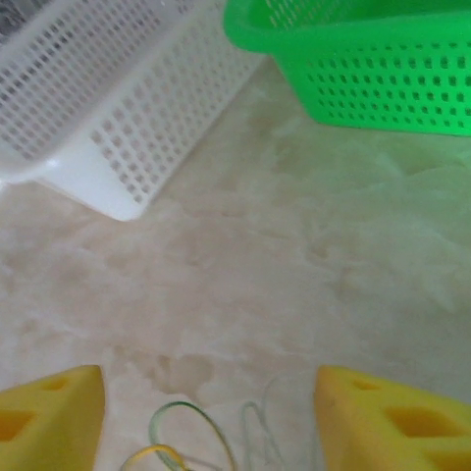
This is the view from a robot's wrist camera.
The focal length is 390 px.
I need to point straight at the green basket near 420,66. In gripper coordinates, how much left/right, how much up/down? Right: 4.2 inches; up: 2.7 inches.
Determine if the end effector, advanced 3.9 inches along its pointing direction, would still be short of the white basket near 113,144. Yes.
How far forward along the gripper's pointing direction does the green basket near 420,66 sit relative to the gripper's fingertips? About 5.6 inches.
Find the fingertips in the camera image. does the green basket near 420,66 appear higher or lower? Higher.
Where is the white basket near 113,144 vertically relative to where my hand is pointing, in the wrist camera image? Up: 0.7 inches.
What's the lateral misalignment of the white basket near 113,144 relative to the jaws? Left: 2.4 inches.
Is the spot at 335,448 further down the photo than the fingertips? Yes.
